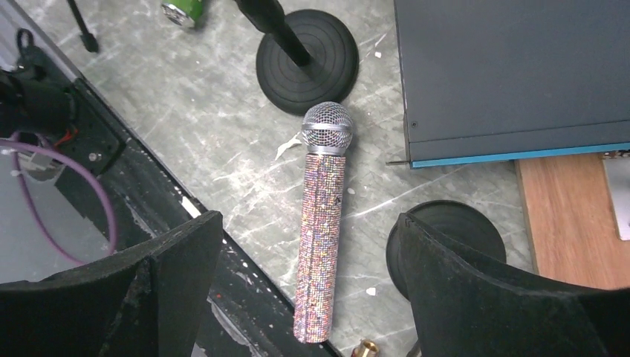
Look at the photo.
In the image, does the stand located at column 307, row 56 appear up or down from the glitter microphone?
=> up
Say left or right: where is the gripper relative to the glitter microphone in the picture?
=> left
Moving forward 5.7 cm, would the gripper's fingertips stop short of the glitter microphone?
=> yes
